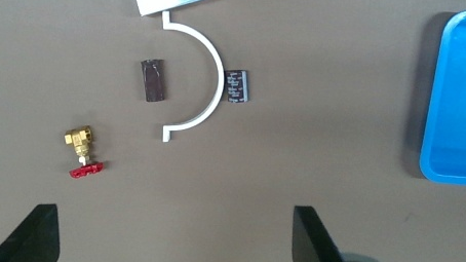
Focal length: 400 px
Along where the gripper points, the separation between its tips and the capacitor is 43.8 centimeters.
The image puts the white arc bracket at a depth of 59.5 centimeters.
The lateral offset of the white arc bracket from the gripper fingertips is 3.9 centimeters right.
